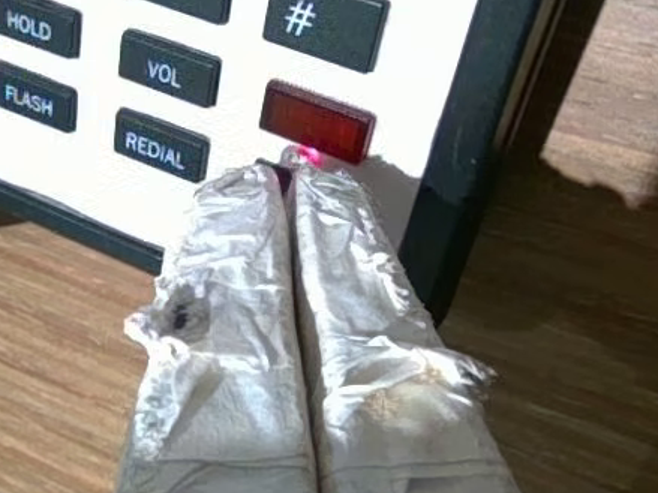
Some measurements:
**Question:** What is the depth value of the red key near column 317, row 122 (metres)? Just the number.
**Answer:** 0.125

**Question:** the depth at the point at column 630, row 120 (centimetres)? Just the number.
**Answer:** 14.8

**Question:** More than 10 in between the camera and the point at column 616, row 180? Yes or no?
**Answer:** no

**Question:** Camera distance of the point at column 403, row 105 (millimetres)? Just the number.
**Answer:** 121

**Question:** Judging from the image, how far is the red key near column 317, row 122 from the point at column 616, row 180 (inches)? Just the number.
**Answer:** 2.1

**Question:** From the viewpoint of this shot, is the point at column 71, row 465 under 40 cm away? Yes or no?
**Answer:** yes

